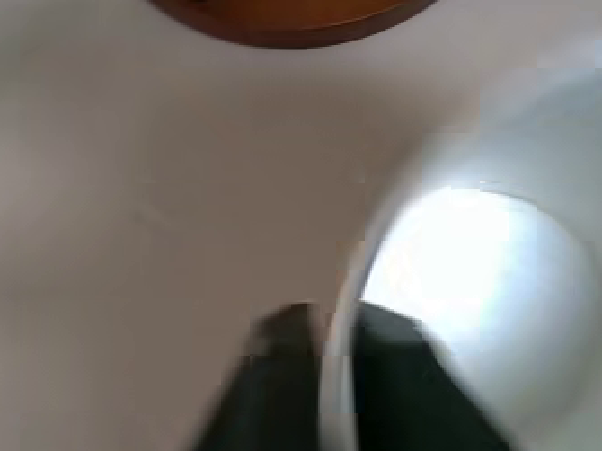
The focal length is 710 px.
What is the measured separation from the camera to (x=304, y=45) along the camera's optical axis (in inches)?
6.79

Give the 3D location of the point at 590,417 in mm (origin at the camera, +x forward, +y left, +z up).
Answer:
(128, -52, -35)

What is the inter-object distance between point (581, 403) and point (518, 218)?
0.036 meters

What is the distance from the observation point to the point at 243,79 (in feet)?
0.566

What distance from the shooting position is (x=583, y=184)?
11.2 centimetres

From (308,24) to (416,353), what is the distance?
112mm

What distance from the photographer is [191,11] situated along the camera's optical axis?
0.554ft

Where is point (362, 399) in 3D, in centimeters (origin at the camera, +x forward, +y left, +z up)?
(6.9, -0.6, -1.7)

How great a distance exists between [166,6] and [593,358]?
0.122 meters

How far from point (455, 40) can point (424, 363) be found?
0.390 feet

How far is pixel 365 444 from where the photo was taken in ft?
0.217

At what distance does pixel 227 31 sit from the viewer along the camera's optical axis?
171 millimetres

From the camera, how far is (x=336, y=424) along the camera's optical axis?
67 millimetres

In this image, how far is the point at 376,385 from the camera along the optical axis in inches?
2.72

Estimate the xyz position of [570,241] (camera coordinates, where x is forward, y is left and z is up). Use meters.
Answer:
(0.127, -0.047, -0.003)

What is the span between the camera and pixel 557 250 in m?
0.128
